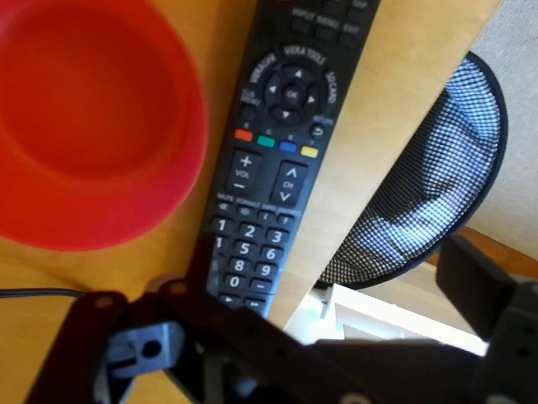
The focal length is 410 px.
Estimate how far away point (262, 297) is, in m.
0.226
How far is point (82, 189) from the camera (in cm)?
21.3
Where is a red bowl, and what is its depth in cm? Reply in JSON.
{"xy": [48, 115], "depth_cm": 20.1}
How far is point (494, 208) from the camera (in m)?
1.100
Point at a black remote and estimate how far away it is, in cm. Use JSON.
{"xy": [307, 37], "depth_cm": 17.3}
